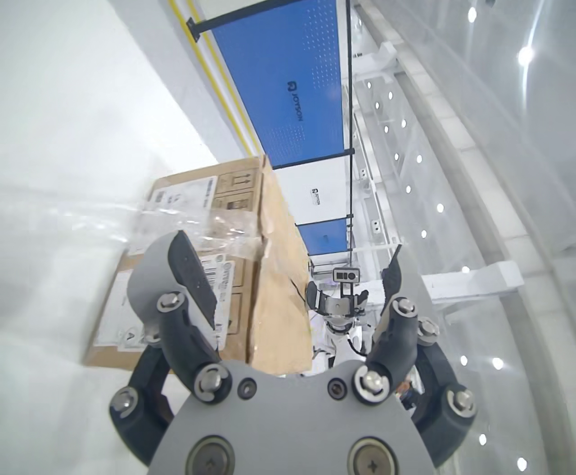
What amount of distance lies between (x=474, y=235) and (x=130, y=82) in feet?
23.54

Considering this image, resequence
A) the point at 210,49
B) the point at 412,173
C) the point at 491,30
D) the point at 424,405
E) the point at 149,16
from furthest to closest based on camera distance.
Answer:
the point at 412,173 > the point at 491,30 > the point at 210,49 > the point at 149,16 > the point at 424,405

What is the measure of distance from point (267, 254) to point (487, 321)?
7.29 metres

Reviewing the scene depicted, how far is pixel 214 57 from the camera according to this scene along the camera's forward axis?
169.3 cm

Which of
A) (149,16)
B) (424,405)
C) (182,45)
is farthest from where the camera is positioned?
(182,45)

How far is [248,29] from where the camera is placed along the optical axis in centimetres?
150.7

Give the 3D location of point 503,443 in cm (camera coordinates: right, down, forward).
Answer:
(474.6, 466.0, 406.2)

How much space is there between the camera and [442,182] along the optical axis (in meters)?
6.15

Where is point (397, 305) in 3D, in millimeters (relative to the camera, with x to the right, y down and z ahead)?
(39, 25, 79)

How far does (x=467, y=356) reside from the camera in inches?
213.63

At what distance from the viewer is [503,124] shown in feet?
15.33

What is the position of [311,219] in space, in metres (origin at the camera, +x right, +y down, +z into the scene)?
(0.316, -0.323, 3.709)

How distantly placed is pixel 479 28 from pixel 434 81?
1.70 m

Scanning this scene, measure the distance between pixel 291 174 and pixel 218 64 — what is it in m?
1.39

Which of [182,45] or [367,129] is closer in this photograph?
[182,45]

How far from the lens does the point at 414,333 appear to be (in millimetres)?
70

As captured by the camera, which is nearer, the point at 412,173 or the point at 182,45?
the point at 182,45

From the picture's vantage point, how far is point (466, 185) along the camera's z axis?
557.5 centimetres

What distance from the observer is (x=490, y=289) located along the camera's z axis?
179.35 inches

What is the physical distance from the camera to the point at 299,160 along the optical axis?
8.615 ft

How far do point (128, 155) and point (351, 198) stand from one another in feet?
10.47

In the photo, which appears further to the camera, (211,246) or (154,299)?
(211,246)

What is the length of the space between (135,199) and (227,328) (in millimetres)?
213
